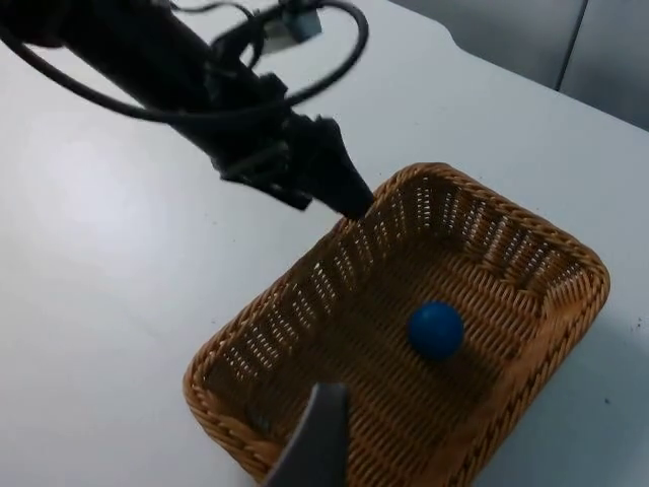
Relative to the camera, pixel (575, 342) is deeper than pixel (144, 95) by 3 in.
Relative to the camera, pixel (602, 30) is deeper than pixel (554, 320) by 7 in.
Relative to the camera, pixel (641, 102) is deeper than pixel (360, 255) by 7 in.
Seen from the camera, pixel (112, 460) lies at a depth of 19 in.
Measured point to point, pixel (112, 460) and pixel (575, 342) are 14 in apart.
